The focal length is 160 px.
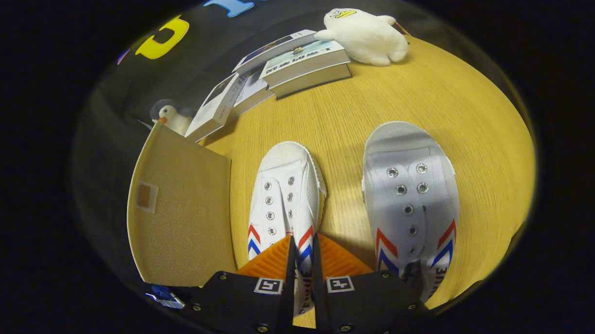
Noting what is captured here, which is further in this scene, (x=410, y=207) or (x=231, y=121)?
(x=231, y=121)

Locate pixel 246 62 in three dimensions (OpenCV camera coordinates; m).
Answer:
(-0.130, -0.305, 0.302)

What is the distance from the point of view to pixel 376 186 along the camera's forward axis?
0.12m

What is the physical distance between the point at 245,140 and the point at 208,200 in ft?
0.53

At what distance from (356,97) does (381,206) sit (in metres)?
0.20

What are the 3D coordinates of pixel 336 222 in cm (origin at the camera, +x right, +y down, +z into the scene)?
(4.3, 7.2, 16.6)

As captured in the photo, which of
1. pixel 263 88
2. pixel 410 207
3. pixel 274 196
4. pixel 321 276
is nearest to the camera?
pixel 321 276

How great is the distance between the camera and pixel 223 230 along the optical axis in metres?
0.22

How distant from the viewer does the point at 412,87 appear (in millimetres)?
172

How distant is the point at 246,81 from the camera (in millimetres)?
417

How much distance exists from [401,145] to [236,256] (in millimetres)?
289

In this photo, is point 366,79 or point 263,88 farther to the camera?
point 263,88

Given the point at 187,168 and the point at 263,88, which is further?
the point at 263,88

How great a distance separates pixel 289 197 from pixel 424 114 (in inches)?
8.41

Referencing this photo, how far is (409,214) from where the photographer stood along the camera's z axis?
92 millimetres

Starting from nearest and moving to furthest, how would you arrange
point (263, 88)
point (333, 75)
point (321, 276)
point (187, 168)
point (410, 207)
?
point (321, 276) < point (410, 207) < point (187, 168) < point (333, 75) < point (263, 88)

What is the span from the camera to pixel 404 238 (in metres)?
0.09

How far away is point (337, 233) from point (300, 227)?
2.19 inches

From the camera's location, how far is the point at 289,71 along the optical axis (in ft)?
0.78

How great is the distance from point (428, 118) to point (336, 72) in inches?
7.14

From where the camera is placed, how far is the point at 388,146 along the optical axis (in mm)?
124

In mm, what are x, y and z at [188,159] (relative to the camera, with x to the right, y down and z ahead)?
(-172, -16, 208)

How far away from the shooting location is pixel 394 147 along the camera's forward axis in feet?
0.40
